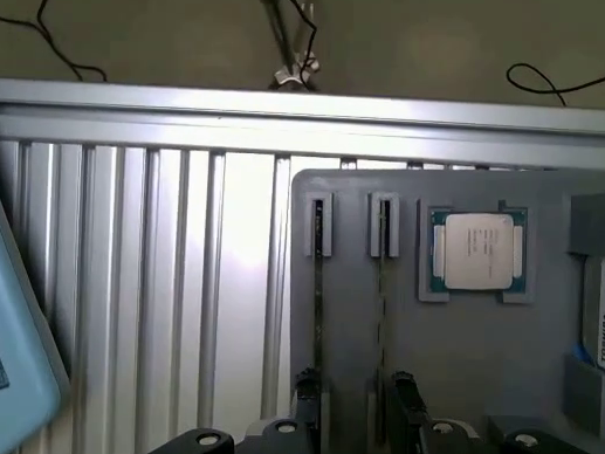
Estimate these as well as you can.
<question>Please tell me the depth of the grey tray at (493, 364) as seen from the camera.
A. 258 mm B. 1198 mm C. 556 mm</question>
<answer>A</answer>
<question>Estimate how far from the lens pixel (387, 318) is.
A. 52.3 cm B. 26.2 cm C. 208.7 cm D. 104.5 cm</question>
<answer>B</answer>
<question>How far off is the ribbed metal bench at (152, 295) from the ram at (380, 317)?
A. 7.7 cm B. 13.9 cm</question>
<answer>B</answer>
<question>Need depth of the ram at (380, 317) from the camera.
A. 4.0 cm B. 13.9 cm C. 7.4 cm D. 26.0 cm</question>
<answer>D</answer>
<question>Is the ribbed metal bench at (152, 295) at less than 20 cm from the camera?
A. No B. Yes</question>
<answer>A</answer>
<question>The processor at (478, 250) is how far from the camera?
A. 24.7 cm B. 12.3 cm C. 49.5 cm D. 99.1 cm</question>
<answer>A</answer>
